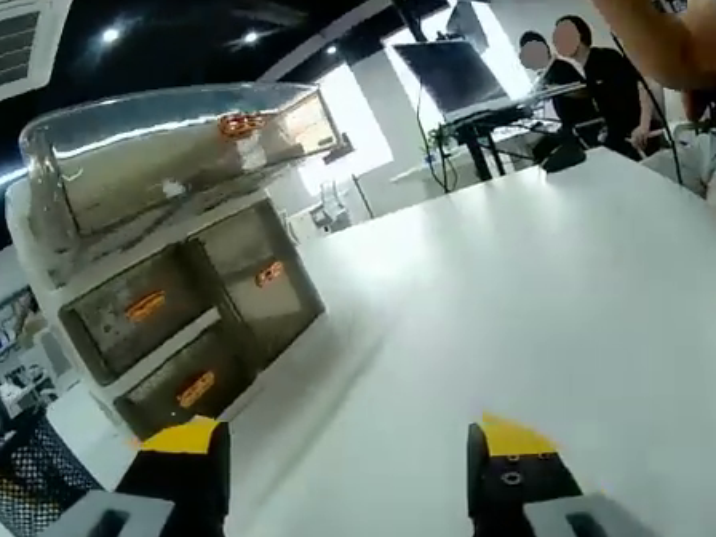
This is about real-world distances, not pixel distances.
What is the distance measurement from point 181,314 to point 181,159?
0.428ft

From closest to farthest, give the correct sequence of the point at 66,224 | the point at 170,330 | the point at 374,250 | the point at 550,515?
the point at 550,515, the point at 66,224, the point at 170,330, the point at 374,250

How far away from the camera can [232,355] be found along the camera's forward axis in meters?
0.25

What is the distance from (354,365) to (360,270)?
0.766ft

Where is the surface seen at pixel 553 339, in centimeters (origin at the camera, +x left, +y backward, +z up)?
(-10.9, -16.2, -4.0)

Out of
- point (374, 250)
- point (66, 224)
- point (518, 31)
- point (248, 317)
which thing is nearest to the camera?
point (66, 224)

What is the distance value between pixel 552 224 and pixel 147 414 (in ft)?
1.29

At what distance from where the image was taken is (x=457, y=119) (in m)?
0.68

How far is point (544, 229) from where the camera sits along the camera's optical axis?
1.005 feet

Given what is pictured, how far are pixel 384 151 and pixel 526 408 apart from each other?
466.2 centimetres

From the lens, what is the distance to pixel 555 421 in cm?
11.5

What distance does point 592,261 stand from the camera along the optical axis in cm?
20.8

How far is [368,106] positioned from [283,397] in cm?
471.6

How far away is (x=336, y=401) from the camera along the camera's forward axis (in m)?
0.20

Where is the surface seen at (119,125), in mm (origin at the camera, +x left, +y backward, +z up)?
(104, -110, 62)

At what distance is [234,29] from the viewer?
105.03 inches

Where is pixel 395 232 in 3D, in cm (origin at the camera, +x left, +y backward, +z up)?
(-6.7, -59.5, 6.4)

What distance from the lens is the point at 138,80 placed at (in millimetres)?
2478

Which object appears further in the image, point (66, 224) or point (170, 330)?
point (170, 330)

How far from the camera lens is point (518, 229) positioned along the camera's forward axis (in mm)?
341

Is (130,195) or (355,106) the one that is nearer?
(130,195)

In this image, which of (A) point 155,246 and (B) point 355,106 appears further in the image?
(B) point 355,106

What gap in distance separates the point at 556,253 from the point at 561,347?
125 mm
